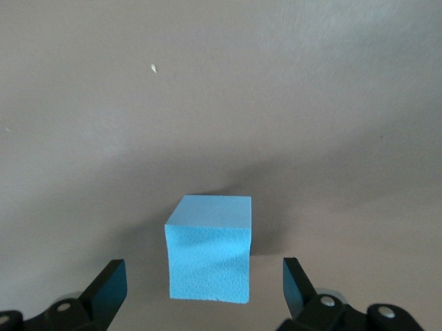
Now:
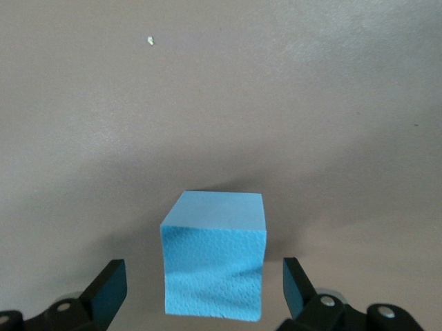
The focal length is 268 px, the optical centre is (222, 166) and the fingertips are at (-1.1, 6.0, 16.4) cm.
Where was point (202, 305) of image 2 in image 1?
[200, 290]
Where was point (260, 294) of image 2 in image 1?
[248, 280]
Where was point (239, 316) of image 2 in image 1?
[231, 299]
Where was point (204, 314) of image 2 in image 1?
[202, 298]
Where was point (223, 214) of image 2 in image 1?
[217, 214]
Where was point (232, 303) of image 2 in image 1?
[225, 288]
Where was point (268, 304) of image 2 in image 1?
[256, 288]
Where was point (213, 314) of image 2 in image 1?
[209, 297]
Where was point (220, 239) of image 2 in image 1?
[213, 236]
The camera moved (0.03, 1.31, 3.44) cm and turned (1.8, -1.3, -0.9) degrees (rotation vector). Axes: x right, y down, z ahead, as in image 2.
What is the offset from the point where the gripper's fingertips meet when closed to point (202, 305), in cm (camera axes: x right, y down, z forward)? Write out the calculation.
Same point in image 1: (200, 290)
Lens distortion: small
Corrected for the turn = (200, 290) rotated by (-1.8, 1.3, 0.9) degrees = (204, 300)
Shift in y = 300 - 305 = -5 px, too small to triangulate
Depth ~ 14.9 cm
Right of the camera = (x - centre x) * depth / focal length = (202 - 222) * 14.9 / 268 = -1.1 cm
Down from the camera = (y - centre y) * depth / focal length = (305 - 166) * 14.9 / 268 = 7.7 cm
Offset = (right, down, depth) - fingertips = (-1.1, 7.7, 14.9) - (-1.1, 6.0, 16.4) = (0.0, 1.7, -1.5) cm
Would closing now pinch that exact spot? maybe
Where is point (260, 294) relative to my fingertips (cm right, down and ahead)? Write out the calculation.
Same point in image 1: (248, 280)
Lens distortion: small
Corrected for the turn = (248, 280) rotated by (-1.8, 1.3, 0.9) degrees = (253, 291)
Shift in x = 253 - 260 = -7 px, too small to triangulate
Depth ~ 14.4 cm
Right of the camera = (x - centre x) * depth / focal length = (260 - 222) * 14.4 / 268 = 2.0 cm
Down from the camera = (y - centre y) * depth / focal length = (294 - 166) * 14.4 / 268 = 6.9 cm
Offset = (right, down, depth) - fingertips = (2.0, 6.9, 14.4) - (-1.1, 6.0, 16.4) = (3.1, 0.9, -2.0) cm
Would closing now pinch that exact spot? maybe
